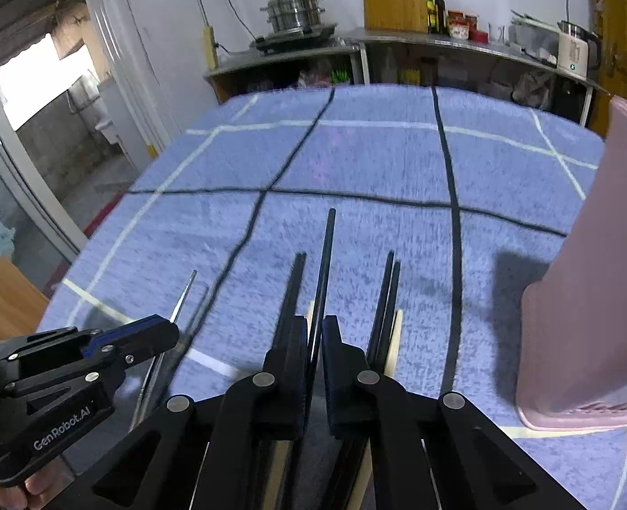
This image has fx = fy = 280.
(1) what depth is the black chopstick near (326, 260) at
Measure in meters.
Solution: 0.185
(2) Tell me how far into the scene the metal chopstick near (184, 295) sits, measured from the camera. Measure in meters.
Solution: 0.191
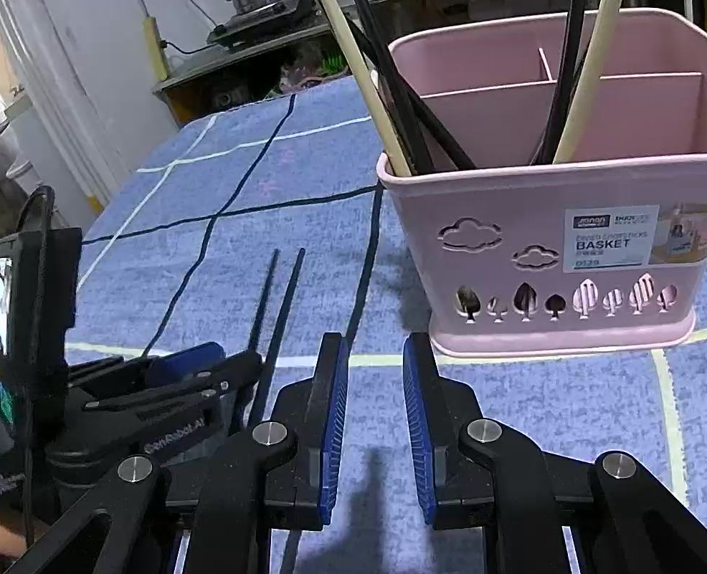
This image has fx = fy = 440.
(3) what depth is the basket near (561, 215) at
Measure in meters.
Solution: 0.147
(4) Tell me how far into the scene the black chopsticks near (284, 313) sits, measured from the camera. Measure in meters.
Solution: 0.288
